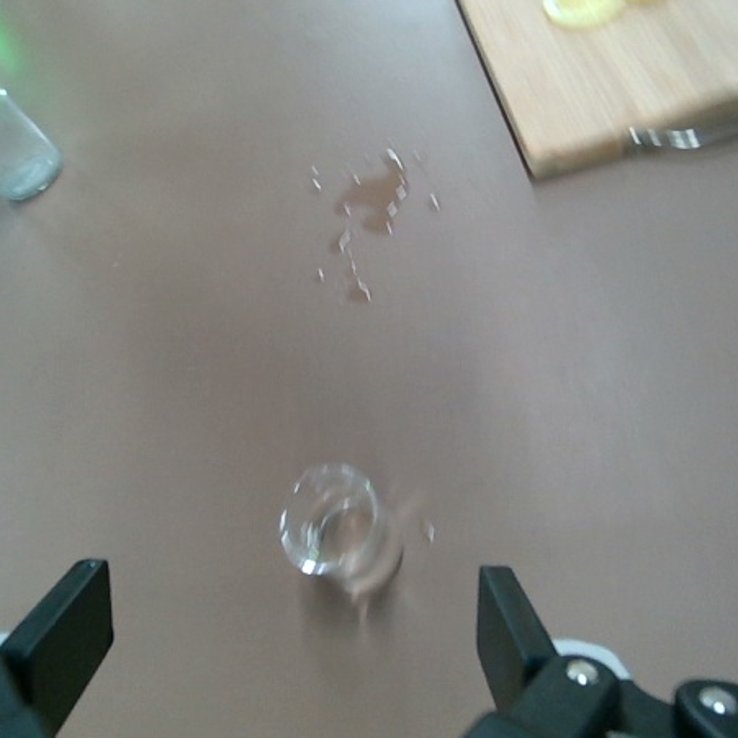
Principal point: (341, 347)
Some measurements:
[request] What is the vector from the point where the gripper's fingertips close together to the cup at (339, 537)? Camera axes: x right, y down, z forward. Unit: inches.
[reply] 0.4, 1.6, 6.8
